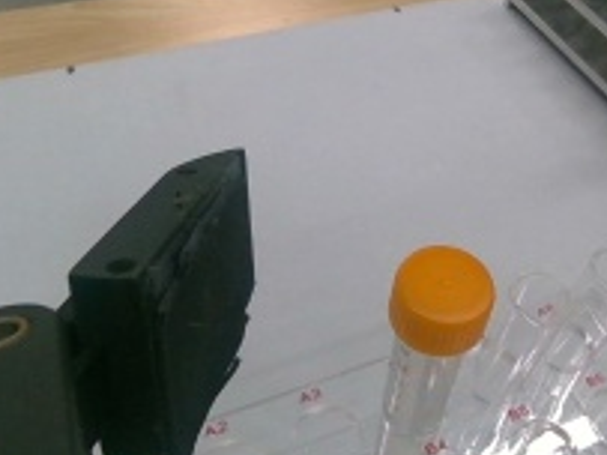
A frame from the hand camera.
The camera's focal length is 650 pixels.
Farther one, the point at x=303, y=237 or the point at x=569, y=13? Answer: The point at x=569, y=13
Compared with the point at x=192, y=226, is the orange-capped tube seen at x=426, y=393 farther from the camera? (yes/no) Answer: Yes
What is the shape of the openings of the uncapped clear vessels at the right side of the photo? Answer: The openings of the clear vessels are round.
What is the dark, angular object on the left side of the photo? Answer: A gripper finger
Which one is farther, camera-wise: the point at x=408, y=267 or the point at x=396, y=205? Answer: The point at x=396, y=205
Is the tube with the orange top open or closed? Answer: The tube is closed with its cap.
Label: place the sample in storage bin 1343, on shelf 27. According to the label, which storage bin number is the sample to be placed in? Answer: Bin 1343
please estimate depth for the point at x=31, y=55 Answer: Approx. 40.4 cm
